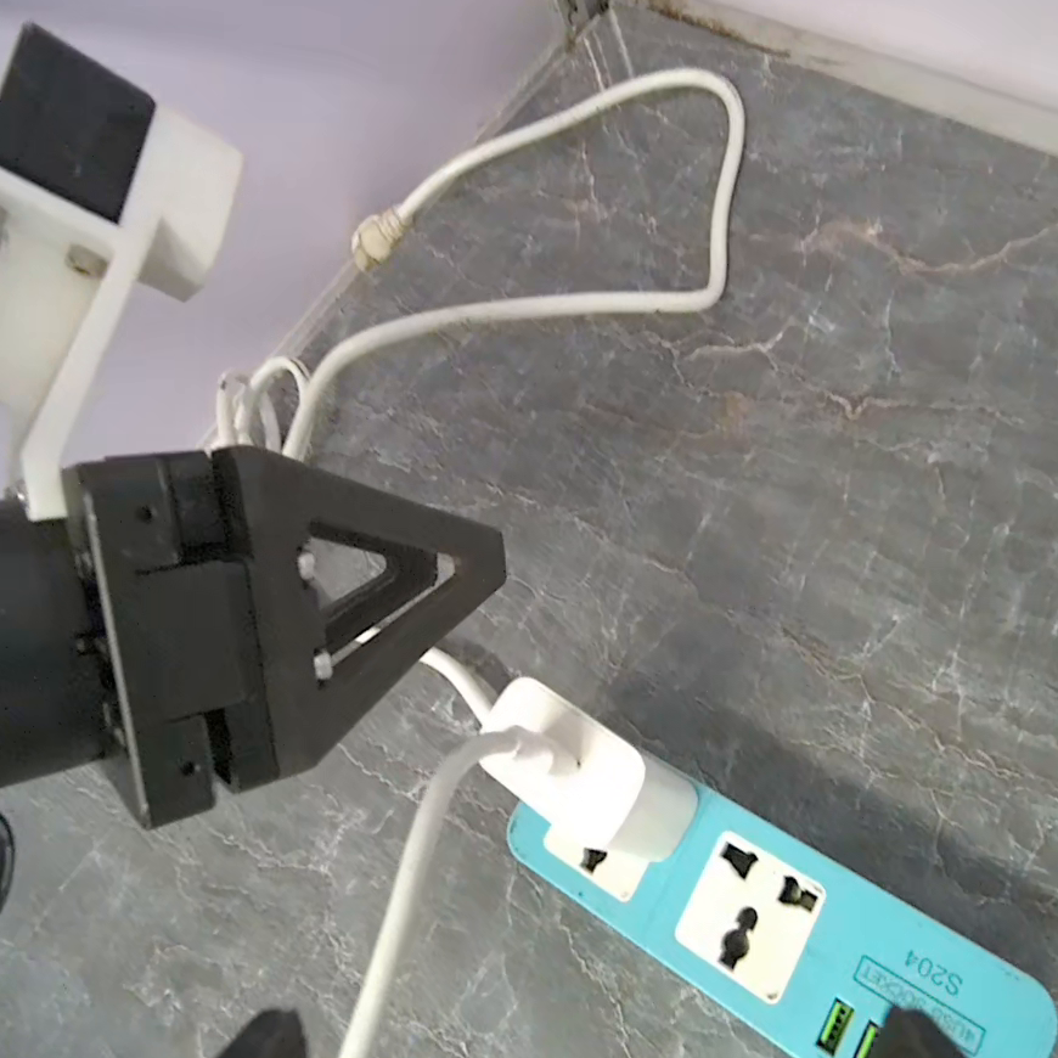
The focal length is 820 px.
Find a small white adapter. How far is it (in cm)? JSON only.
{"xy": [611, 798], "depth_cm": 21.6}
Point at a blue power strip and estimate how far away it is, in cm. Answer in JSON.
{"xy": [878, 956], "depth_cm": 21.6}
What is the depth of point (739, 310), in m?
0.338
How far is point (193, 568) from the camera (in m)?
0.150
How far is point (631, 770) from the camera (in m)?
0.216
